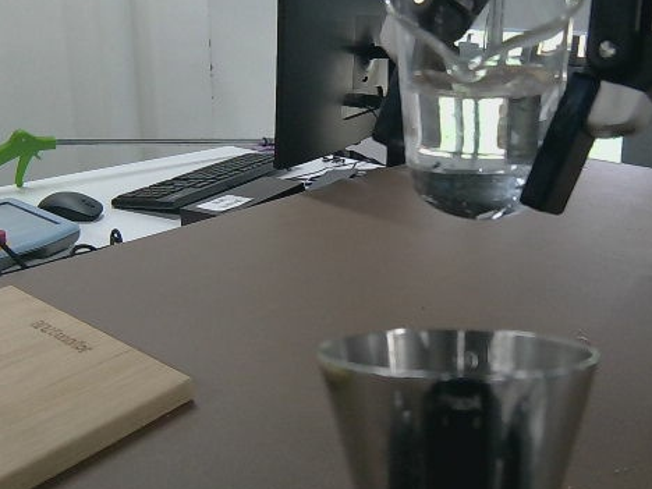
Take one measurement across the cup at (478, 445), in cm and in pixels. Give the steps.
Physical span ≈ 5.0 cm
Edge pixels: (342, 445), (574, 445)
Span in the image = 574 - 342 = 232 px
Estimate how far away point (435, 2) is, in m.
0.164
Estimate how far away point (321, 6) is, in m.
0.952
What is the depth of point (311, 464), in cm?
38.4
